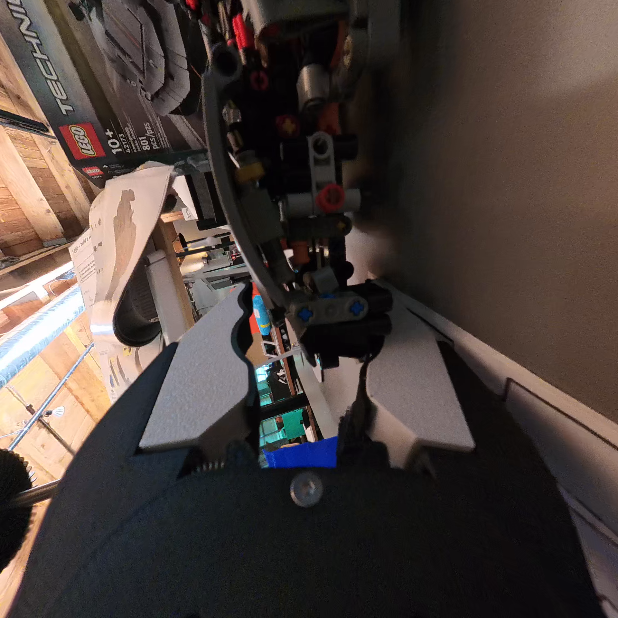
### Is it the case that the surface at [383, 271] is closer to the camera than the surface at [331, 276]? (yes/no)
No.

### distance camera the surface at [311, 59]
Answer in inches. Digits only.
3.2

### Need depth of the surface at [238, 253] from the camera. Answer in inches. Digits only.
70.9

### How far are the surface at [79, 181] and the surface at [383, 271] from each other? Answer in inches. Digits only.
252.6

### Determine whether the surface at [595, 475] or the surface at [79, 181] is closer to the camera.
surface at [595, 475]

### What's the range from the camera to the surface at [333, 76]? Answer in inches. Digits only.
3.2

